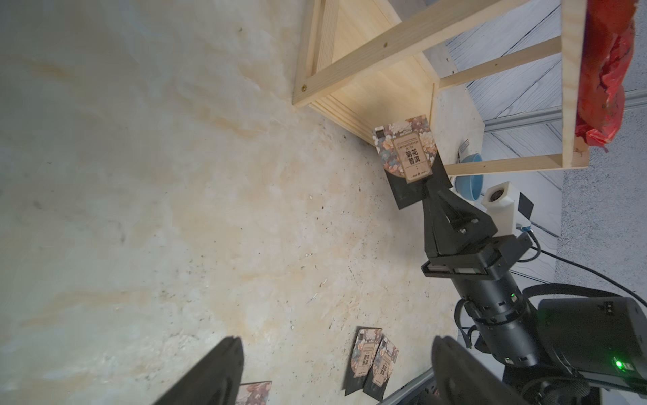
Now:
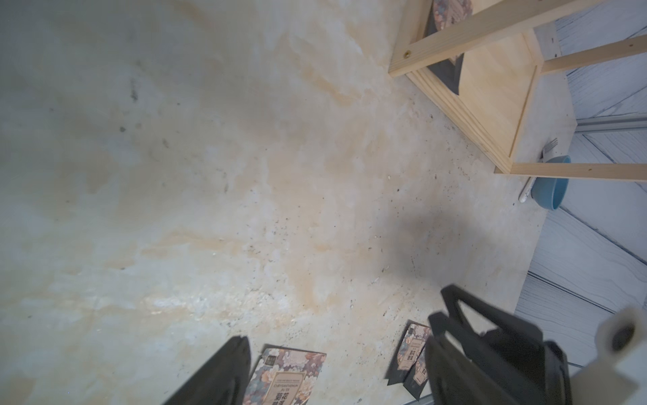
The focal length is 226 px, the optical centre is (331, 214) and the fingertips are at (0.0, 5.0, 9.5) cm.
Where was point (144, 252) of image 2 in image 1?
[24, 324]
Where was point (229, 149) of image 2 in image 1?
[121, 198]
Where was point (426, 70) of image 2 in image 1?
[325, 99]
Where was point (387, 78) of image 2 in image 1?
[292, 109]
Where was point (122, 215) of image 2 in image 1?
out of view
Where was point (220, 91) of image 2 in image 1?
[101, 144]
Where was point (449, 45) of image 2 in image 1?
[340, 76]
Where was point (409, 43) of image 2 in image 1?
[306, 78]
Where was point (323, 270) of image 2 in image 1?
[253, 298]
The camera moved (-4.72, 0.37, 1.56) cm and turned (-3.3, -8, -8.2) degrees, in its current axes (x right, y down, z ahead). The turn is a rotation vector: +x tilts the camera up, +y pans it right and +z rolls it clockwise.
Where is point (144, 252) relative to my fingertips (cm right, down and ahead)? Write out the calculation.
Same point in image 1: (24, 324)
Lens distortion: small
With the camera's turn undone = (24, 324) rotated by (3.3, 8, 8.2) degrees = (95, 258)
Shift in x = 95 - 144 = -49 px
Pixels from centre = 95 - 331 = -236 px
Depth = (focal length * move right - pixels from centre * move ahead) / shift = (226 * (-4.72) - (-236) * 1.56) / (-49) = (-1066.72 - (-368.16)) / (-49) = -698.56 / (-49) = 14.3 cm
Right of the camera = (x - centre x) * depth / focal length = (144 - 331) * 14.3 / 226 = -11.8 cm
Down from the camera = (y - centre y) * depth / focal length = (252 - 214) * 14.3 / 226 = 2.4 cm
From the fingertips = (right, down, depth) - fingertips = (-11.8, 2.4, 14.3) - (0.0, 5.0, 9.5) = (-11.8, -2.6, 4.8) cm
Between the fingers? no
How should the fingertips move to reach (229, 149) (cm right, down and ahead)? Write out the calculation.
Same point in image 1: (121, 198)
Lens distortion: small
With the camera's turn undone = (121, 198) rotated by (3.3, 8, 8.2) degrees = (176, 162)
Shift in x = 176 - 229 = -53 px
Pixels from centre = 176 - 331 = -155 px
Depth = (focal length * move right - pixels from centre * move ahead) / shift = (226 * (-4.72) - (-155) * 1.56) / (-53) = (-1066.72 - (-241.8)) / (-53) = -824.92 / (-53) = 15.6 cm
Right of the camera: about -7.0 cm
Down from the camera: about -4.2 cm
From the fingertips = (right, down, depth) - fingertips = (-7.0, -4.2, 15.6) - (0.0, 5.0, 9.5) = (-7.0, -9.2, 6.1) cm
Between the fingers? no
